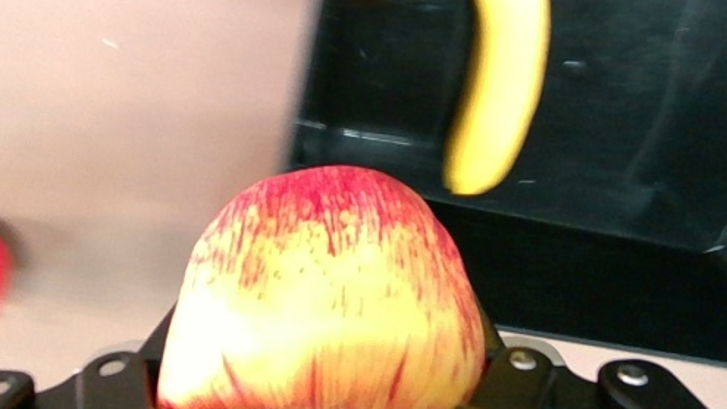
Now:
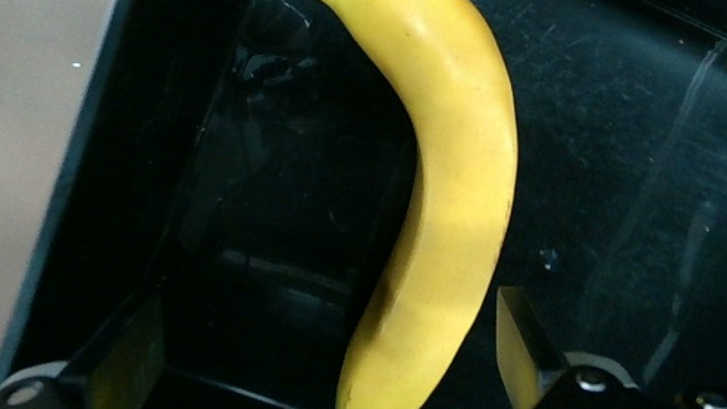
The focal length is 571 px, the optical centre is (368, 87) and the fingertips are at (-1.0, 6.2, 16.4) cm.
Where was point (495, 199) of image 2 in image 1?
[535, 31]
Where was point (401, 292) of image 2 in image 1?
[480, 99]
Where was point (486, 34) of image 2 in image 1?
out of view
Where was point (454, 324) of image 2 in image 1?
[517, 112]
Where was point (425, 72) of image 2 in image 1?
out of view
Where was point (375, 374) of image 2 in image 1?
[472, 151]
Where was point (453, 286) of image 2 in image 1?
[513, 92]
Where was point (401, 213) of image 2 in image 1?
[467, 50]
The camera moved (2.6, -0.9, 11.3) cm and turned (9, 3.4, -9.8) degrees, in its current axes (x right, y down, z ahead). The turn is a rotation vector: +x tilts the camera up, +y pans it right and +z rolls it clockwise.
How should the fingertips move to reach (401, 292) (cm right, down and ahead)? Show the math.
In image 1: (480, 99)
Lens distortion: small
With the camera's turn undone = (480, 99) rotated by (-9, -3.4, 9.8) degrees = (436, 205)
Shift in y = 205 - 292 = -87 px
Pixels from centre = 205 - 87 = 118 px
Depth = (focal length · move down - pixels from centre · move ahead) / shift = (571 · (-0.9) - 118 · 11.3) / (-87) = (-513.9 - 1333.4) / (-87) = -1847.3 / (-87) = 21.2 cm
Right of the camera = (x - centre x) · depth / focal length = (401 - 368) · 21.2 / 571 = 1.2 cm
Down from the camera = (y - centre y) · depth / focal length = (292 - 87) · 21.2 / 571 = 7.6 cm
Offset = (right, down, depth) - fingertips = (1.2, 7.6, 21.2) - (-1.0, 6.2, 16.4) = (2.2, 1.4, 4.8) cm
Between the fingers? no
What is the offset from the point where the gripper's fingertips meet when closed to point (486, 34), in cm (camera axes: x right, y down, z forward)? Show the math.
In image 1: out of view, so can't triangulate
Depth ≈ 19.6 cm
Right of the camera = (x - centre x) · depth / focal length = (486 - 368) · 19.6 / 571 = 4.1 cm
Down from the camera = (y - centre y) · depth / focal length = (34 - 87) · 19.6 / 571 = -1.8 cm
Offset = (right, down, depth) - fingertips = (4.1, -1.8, 19.6) - (-1.0, 6.2, 16.4) = (5.1, -8.0, 3.2) cm
Between the fingers? no
